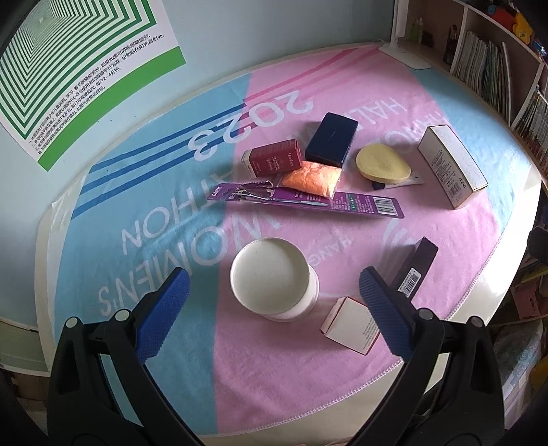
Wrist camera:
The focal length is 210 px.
**How far does the camera sit from the point at column 253, row 340, in mm?**
The estimated depth of the point at column 253, row 340 from the camera is 186 mm.

**At what distance from the camera does the purple barcode card @ column 308, row 201 appear, in mm?**
The purple barcode card @ column 308, row 201 sits 229 mm from the camera.

**Which of the white paper cup @ column 274, row 278 and the orange packet @ column 313, row 178 is at the greater distance from the camera?**
Comparing the white paper cup @ column 274, row 278 with the orange packet @ column 313, row 178, the object at greater depth is the orange packet.

**How far into the scene is the point at column 208, row 324, counting from the camera, in mm?**
In camera coordinates, the point at column 208, row 324 has a depth of 198 mm.

**Pick the farther one: the point at column 172, row 254 or the point at column 366, row 79.**
Looking at the point at column 172, row 254 and the point at column 366, row 79, the one further back is the point at column 366, row 79.

**So how far away from us is the point at column 174, row 223 in this picture, in mm?**
The range from the camera to the point at column 174, row 223 is 259 mm.

**What's the z-distance of the point at column 296, row 274 from the camera, in mm?**
The point at column 296, row 274 appears at a camera distance of 129 mm.

